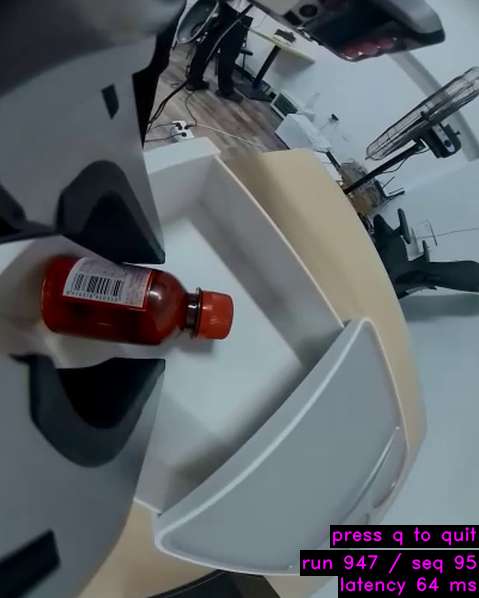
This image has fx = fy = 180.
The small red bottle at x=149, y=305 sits 0.08 metres from the camera.
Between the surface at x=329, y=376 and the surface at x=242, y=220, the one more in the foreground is the surface at x=329, y=376.
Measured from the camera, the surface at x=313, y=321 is 0.14 metres away.
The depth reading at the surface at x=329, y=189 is 0.28 metres.
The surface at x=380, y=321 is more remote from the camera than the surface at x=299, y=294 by 0.13 metres.
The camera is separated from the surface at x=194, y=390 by 0.13 metres.
